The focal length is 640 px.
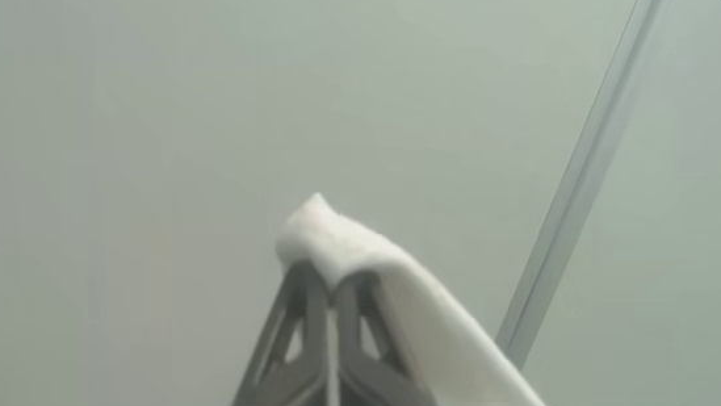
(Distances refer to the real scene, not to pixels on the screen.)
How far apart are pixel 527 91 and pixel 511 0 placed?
4.54 inches

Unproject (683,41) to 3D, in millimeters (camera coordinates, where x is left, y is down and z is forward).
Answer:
(-467, -233, 954)

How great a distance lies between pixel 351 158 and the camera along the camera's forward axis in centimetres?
75.6

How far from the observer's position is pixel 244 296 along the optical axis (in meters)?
0.720

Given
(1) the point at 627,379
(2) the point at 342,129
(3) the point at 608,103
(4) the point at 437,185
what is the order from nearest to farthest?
(2) the point at 342,129 → (4) the point at 437,185 → (3) the point at 608,103 → (1) the point at 627,379

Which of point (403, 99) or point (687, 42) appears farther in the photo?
point (687, 42)

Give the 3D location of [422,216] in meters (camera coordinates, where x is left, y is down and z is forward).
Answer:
(-0.076, 0.017, 0.809)

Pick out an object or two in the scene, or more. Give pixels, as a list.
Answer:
- white cloth (470, 388)

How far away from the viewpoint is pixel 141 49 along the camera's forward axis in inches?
25.06

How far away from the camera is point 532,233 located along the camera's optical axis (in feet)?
2.925

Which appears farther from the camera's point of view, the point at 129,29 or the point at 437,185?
the point at 437,185

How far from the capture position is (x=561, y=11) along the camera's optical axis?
2.810 ft

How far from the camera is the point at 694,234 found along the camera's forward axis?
3.349 feet

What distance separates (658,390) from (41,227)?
94.0 cm

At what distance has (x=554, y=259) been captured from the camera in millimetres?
915

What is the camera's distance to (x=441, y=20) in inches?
30.81

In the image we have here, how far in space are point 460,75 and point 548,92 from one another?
5.53 inches

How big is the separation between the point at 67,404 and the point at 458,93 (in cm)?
56.7
